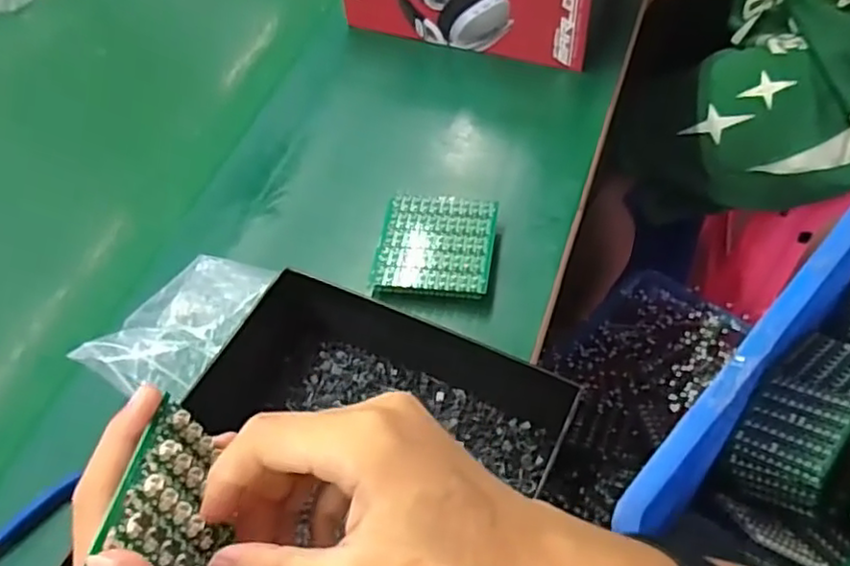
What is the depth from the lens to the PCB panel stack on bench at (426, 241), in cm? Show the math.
Edge pixels: (376, 248), (494, 248)
Actual size parallel to the image plane ~ 8.7 cm
Apparent size = 494 - 376 = 118 px
Focal length ~ 660 px
Depth = focal length * actual size / apparent size = 660 * 8.7 / 118 = 48.7 cm
